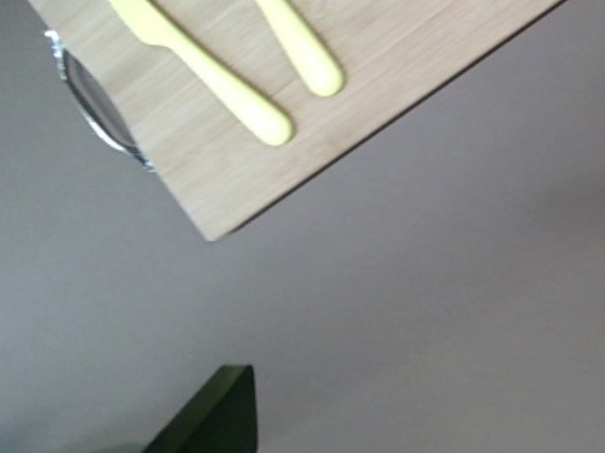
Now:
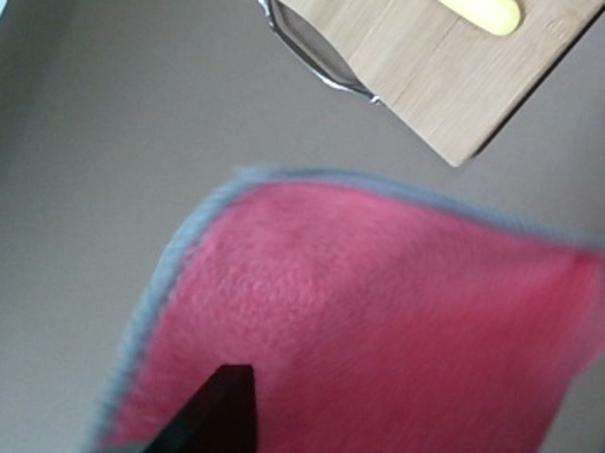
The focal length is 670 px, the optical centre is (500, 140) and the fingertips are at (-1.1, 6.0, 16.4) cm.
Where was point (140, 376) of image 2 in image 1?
out of view
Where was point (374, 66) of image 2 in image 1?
[155, 139]
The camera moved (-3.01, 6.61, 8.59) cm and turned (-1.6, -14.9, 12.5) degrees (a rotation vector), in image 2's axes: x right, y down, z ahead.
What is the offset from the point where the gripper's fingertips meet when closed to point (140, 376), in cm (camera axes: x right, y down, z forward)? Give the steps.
Same point in image 1: out of view, so can't triangulate
Estimated depth: about 16.4 cm
Right of the camera: about -8.9 cm
Down from the camera: about 5.9 cm
Offset = (right, down, depth) - fingertips = (-8.9, 5.9, 16.4) - (-1.1, 6.0, 16.4) = (-7.8, -0.1, 0.0) cm
If I closed now, would that point be between the fingertips? no
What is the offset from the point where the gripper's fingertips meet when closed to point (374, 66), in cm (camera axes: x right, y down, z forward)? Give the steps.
Same point in image 1: (155, 139)
Lens distortion: small
Corrected for the turn = (155, 139) rotated by (1.6, 14.9, -12.5) degrees = (357, 171)
Disparity in y = 171 - 66 = 105 px
Pixels from centre = 171 - 140 = 31 px
Depth = (focal length * move down - pixels from centre * move ahead) / disparity = (670 * 6.61 - 31 * 8.59) / 105 = (4428.7 - 266.29) / 105 = 4162.41 / 105 = 39.6 cm
Right of the camera = (x - centre x) * depth / focal length = (374 - 500) * 39.6 / 670 = -7.4 cm
Down from the camera = (y - centre y) * depth / focal length = (66 - 140) * 39.6 / 670 = -4.4 cm
Offset = (right, down, depth) - fingertips = (-7.4, -4.4, 39.6) - (-1.1, 6.0, 16.4) = (-6.3, -10.4, 23.2) cm
If I closed now, would that point be between the fingertips? no
